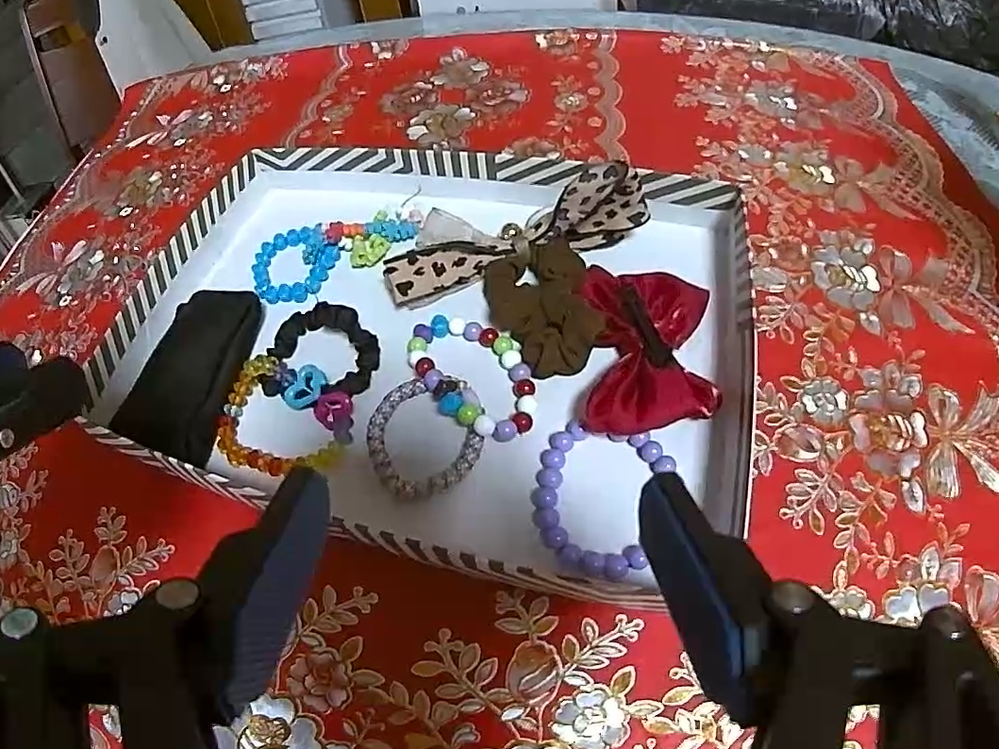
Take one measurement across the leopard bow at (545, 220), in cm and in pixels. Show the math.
True span ≈ 14.0 cm
Edge pixels: (384, 272), (641, 190)
Apparent span = √((641 - 384)² + (272 - 190)²) = 270 px
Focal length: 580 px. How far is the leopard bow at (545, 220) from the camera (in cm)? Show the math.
Distance = focal length · true span / apparent span = 580 · 14.0 / 270 = 30.1 cm
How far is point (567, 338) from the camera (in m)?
0.265
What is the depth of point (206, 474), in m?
0.221
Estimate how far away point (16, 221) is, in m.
1.688
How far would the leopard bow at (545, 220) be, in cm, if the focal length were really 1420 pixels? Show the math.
Distance = focal length · true span / apparent span = 1420 · 14.0 / 270 = 73.6 cm
